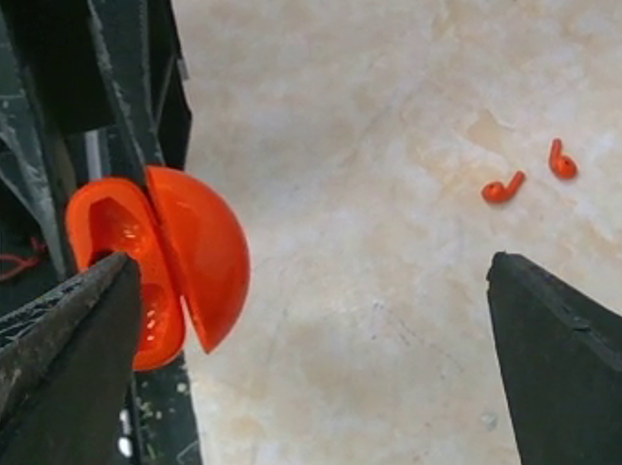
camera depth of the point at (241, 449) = 43.4 cm
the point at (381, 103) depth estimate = 53.7 cm
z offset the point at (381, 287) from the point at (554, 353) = 35.5 cm
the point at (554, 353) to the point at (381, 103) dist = 44.5 cm
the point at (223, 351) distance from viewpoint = 46.9 cm
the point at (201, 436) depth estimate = 44.4 cm
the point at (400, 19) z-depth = 57.8 cm
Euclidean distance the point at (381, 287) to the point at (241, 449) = 12.8 cm
